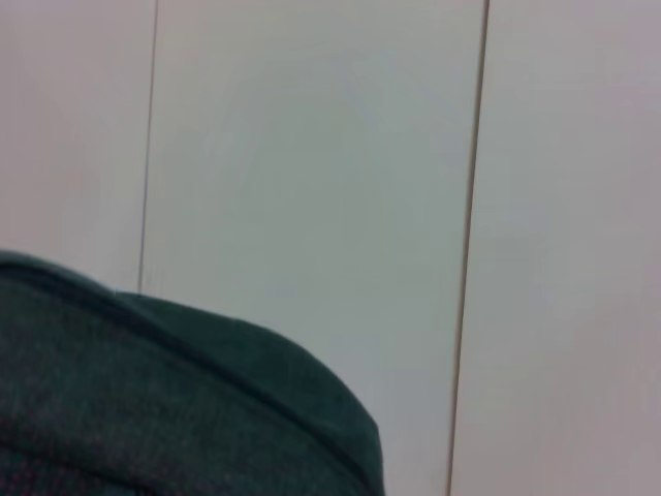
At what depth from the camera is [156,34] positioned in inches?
24.67

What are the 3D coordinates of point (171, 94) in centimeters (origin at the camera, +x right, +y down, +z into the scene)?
(-16.1, -15.1, 61.2)

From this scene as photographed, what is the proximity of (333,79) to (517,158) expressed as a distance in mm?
167

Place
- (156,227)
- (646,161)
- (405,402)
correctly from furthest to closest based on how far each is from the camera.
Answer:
1. (156,227)
2. (405,402)
3. (646,161)

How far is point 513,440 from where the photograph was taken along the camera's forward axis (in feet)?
1.370

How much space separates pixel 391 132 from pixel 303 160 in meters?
0.085

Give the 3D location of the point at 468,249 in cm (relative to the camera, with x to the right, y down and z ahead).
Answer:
(9.1, 0.0, 43.6)

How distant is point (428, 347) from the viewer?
17.80 inches

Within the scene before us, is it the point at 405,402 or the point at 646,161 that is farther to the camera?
the point at 405,402

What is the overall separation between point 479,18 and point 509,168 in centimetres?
10.7

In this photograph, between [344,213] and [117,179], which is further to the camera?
[117,179]

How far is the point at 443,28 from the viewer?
0.448 m

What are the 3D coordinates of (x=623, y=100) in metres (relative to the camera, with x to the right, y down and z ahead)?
(0.174, -0.091, 0.385)

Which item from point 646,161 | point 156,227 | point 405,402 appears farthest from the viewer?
point 156,227

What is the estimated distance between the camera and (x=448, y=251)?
44.4cm

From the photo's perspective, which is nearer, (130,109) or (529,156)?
(529,156)

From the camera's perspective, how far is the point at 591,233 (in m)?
0.393

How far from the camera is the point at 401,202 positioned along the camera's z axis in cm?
46.5

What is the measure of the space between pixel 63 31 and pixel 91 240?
247 mm

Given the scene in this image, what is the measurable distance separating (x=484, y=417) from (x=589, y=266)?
0.407ft

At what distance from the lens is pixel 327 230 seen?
19.76 inches

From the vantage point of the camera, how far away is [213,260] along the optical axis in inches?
22.64

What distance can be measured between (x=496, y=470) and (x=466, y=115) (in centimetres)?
24.3
